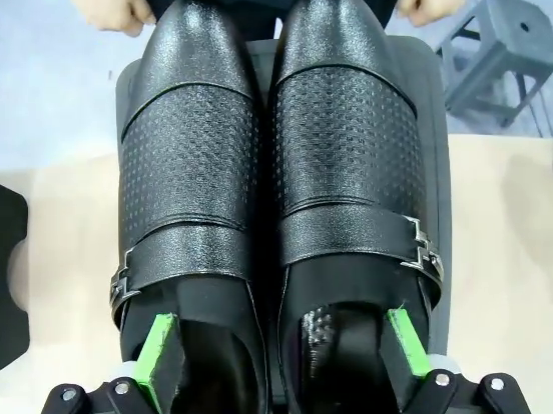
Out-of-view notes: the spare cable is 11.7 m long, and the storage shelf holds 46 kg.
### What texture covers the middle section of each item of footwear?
It has a woven-looking embossed pattern of small, regular marks.

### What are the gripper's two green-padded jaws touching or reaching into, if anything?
They are at the open heel ends of a pair of black shoes.

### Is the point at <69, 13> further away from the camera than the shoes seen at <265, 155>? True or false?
true

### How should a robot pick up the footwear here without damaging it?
Grip it gently by the sides near the opening, and avoid pulling on the strap or scratching the shiny surface.

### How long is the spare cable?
The spare cable is 11.7 m long.

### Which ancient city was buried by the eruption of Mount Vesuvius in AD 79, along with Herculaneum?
Pompeii

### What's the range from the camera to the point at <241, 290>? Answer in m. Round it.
0.14 m

